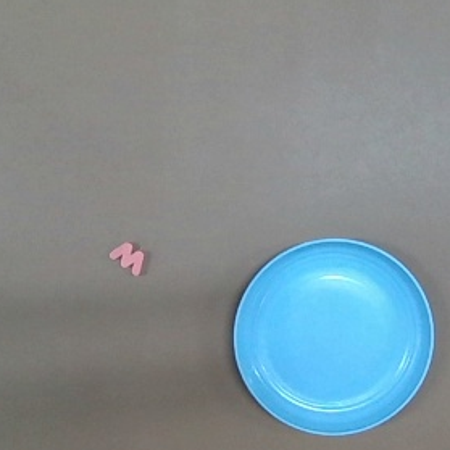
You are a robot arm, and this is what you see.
<question>What's the blue plate's width? No need to be exact.</question>
<answer>about 197 millimeters</answer>
